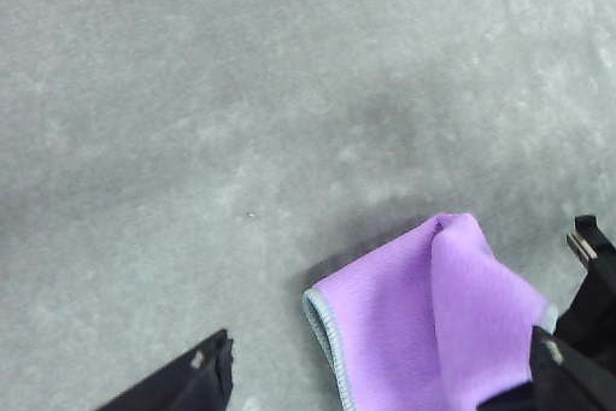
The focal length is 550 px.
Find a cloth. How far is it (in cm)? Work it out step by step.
Pixel: (423, 323)
Opposite edges: (340, 395), (556, 313)
Apparent size = √((556 - 340)² + (395 - 313)²) = 231 px
Real size ≈ 11.5 cm
Depth = focal length · real size / apparent size = 550 · 11.5 / 231 = 27.4 cm
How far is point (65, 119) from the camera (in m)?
0.252
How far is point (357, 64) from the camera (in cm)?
33.1
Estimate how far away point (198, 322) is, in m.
0.266
